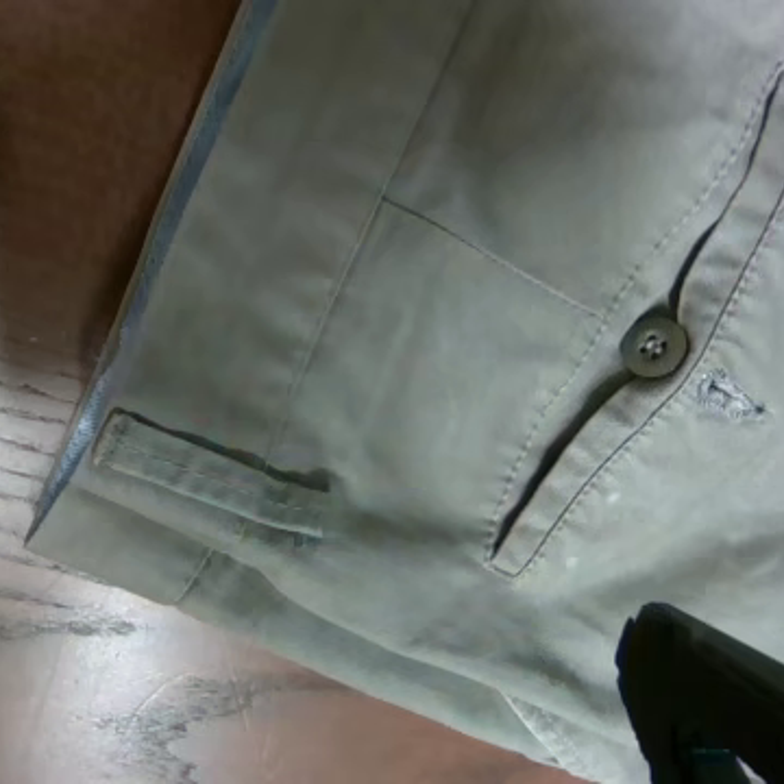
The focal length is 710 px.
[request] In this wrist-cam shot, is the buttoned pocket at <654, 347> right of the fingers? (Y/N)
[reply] Y
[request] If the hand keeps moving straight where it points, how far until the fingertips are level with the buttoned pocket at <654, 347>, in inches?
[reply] 3.5
